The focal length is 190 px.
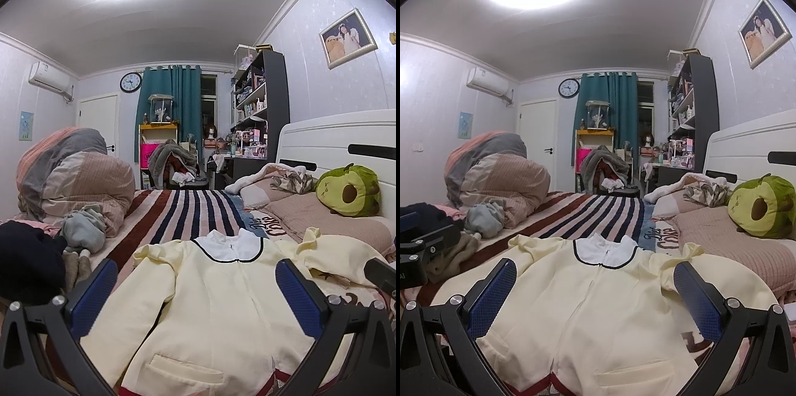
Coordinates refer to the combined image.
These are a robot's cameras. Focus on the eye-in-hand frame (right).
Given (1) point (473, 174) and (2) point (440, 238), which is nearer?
(2) point (440, 238)

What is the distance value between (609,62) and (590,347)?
11.740 feet

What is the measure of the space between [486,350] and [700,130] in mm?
1884

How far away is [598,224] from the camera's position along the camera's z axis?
0.879m

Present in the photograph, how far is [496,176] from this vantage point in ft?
2.635

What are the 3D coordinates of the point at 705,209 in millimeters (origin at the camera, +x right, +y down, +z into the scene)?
(503, 50, 774)

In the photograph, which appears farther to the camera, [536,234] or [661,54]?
[661,54]

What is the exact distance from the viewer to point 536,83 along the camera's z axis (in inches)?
125.40

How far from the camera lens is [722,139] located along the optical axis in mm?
1127

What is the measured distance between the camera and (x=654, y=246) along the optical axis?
0.647 meters

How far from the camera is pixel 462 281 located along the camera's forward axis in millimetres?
328

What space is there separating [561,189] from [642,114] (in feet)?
6.632

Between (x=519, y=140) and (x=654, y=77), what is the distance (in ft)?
9.595

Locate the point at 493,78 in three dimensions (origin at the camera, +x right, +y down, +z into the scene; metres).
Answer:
(-1.727, -2.042, 2.340)

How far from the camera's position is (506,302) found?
306 mm

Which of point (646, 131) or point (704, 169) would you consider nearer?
point (704, 169)

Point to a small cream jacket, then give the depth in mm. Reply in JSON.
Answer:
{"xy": [607, 304], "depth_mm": 330}

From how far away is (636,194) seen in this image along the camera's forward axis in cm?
227.8
